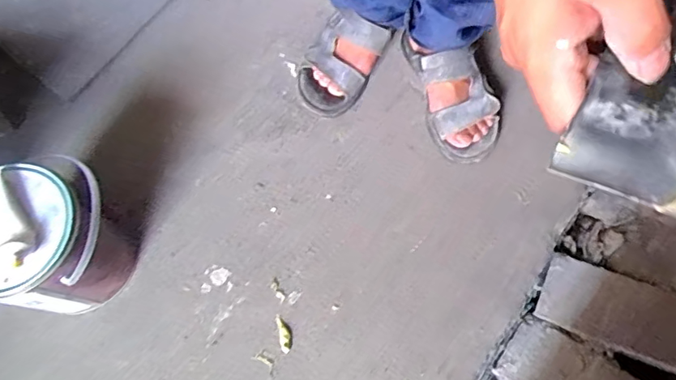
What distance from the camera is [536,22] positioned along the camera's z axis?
0.703 ft

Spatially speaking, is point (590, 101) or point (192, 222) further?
point (192, 222)

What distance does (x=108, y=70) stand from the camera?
2.635ft

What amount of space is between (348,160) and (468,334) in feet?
0.970

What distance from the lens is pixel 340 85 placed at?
2.407 ft

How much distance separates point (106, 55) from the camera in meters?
0.807

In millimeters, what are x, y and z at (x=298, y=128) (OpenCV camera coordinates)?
(-60, -95, 764)

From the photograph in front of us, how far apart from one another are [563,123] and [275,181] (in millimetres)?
542

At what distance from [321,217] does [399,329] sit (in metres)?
0.187

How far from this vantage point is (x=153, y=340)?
2.200ft

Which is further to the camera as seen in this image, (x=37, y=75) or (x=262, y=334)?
(x=37, y=75)

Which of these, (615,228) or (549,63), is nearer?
(549,63)

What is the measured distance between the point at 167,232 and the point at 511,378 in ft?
1.711

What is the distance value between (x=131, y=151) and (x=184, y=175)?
11.5cm

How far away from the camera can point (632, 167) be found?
0.732 feet

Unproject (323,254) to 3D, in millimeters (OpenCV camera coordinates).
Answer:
(-19, 90, 693)

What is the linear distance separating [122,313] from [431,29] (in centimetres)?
56.3

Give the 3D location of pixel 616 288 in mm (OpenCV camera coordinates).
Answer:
(398, 141, 697)

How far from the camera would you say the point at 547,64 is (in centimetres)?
21.9

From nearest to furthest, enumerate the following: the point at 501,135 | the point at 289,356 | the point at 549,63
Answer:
1. the point at 549,63
2. the point at 289,356
3. the point at 501,135

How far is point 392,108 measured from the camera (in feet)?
2.500

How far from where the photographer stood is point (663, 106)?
0.752ft

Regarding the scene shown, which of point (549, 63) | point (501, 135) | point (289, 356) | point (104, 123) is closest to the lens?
point (549, 63)
